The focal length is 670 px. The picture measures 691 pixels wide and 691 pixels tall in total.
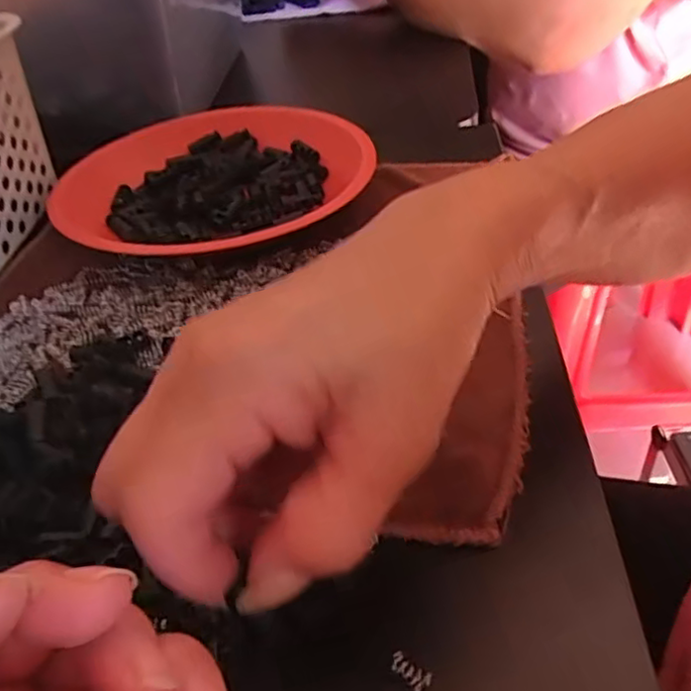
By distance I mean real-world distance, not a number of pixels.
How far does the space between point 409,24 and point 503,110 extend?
0.637ft

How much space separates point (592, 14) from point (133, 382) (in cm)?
52.2

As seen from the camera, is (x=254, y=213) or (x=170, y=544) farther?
(x=254, y=213)

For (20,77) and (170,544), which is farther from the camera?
(20,77)

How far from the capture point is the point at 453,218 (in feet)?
0.633

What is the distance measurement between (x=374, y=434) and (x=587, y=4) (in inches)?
22.06

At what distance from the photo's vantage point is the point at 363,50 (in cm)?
75.0

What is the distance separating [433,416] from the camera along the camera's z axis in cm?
17.3

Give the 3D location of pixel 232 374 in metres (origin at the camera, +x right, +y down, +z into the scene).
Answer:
(-0.027, 0.007, 0.159)

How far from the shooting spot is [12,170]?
0.314m

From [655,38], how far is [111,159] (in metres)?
0.553

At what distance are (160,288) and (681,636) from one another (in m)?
0.329

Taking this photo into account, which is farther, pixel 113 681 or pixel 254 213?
pixel 254 213

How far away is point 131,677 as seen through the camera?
0.460 feet

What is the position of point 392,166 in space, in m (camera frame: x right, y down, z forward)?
(0.031, -0.117, 0.434)

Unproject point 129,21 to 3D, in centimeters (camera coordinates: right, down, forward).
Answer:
(-17.8, -26.6, 54.6)

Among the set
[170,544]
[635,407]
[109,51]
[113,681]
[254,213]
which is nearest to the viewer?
[113,681]

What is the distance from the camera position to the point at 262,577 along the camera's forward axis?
0.172 metres

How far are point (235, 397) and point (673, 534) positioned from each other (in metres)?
0.445

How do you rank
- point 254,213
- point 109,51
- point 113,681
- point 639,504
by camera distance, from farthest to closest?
1. point 109,51
2. point 639,504
3. point 254,213
4. point 113,681

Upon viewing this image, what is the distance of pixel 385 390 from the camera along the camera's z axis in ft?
0.549

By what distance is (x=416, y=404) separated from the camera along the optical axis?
17.1 cm

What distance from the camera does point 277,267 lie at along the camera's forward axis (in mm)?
366
